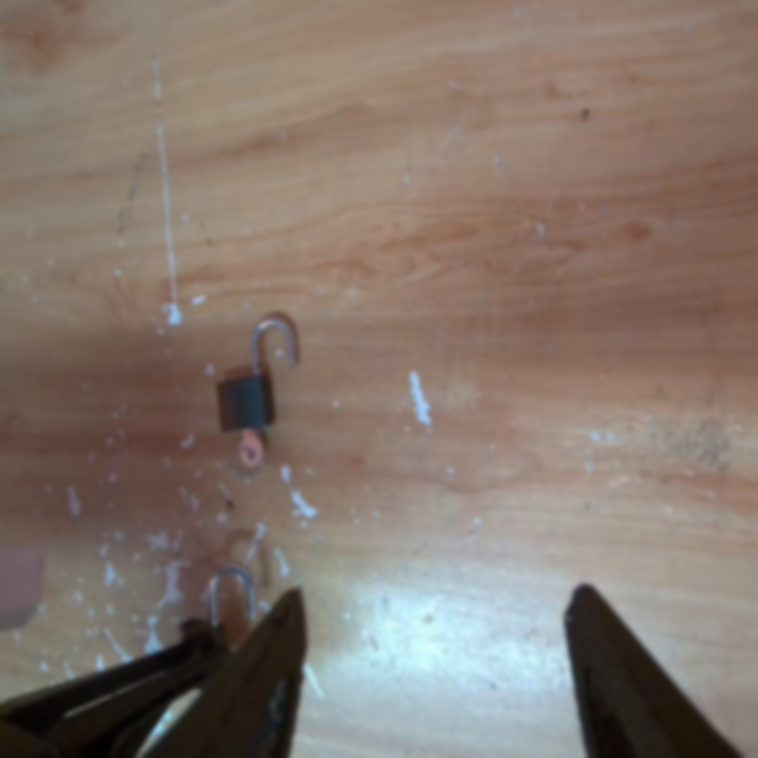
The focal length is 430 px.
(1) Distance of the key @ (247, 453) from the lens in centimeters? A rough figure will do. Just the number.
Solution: 26
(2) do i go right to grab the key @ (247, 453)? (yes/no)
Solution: No.
